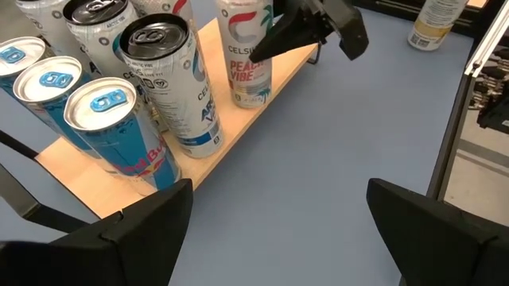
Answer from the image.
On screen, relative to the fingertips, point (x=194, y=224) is lower.
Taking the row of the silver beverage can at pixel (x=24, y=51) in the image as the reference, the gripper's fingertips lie below it.
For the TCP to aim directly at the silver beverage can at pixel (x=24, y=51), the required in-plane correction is 21.4 centimetres to the left and 5.6 centimetres up.
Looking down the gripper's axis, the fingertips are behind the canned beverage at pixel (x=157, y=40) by 10.4 centimetres.
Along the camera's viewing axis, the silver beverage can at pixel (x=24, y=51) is 22.2 centimetres out.
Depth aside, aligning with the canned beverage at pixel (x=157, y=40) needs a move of 8.3 centimetres to the left and 6.3 centimetres up.
